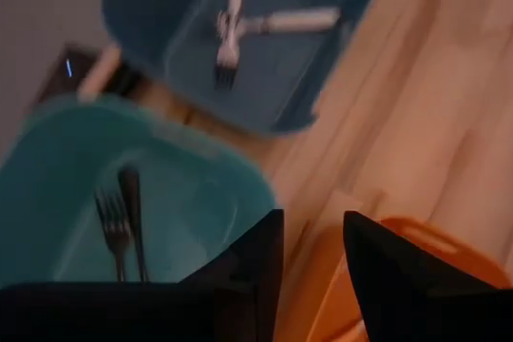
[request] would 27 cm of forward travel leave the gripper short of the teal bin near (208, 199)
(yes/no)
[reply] No.
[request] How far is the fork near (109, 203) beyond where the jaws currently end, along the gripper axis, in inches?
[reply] 7.2 in.
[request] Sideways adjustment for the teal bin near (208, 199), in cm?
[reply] Left 10.1 cm.
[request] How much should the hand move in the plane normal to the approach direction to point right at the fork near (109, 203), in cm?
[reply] Left 19.4 cm, down 7.7 cm.
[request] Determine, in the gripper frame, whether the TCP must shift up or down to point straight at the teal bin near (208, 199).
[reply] Down.
